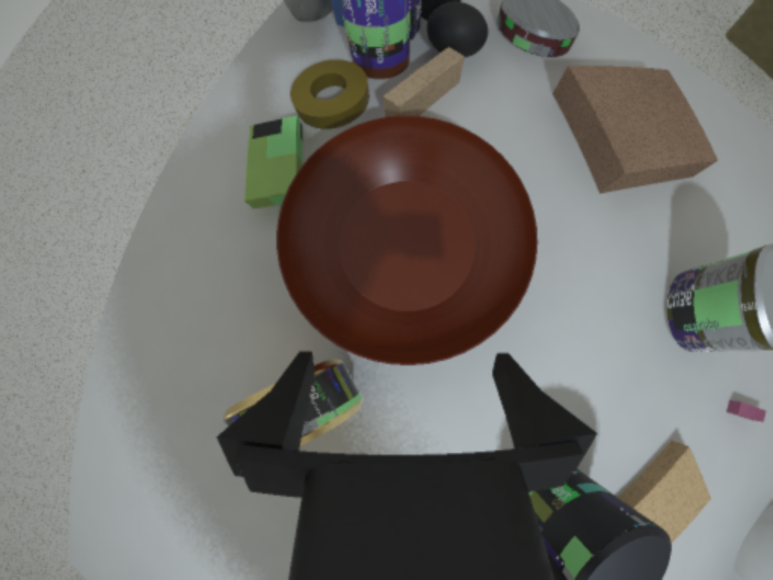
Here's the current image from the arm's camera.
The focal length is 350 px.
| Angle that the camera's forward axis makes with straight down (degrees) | 9 deg |
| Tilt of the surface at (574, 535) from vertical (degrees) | 0 deg |
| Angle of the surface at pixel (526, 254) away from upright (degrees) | 30 deg |
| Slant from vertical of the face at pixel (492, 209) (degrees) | 47 deg |
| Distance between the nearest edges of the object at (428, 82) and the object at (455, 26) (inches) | 0.3 in |
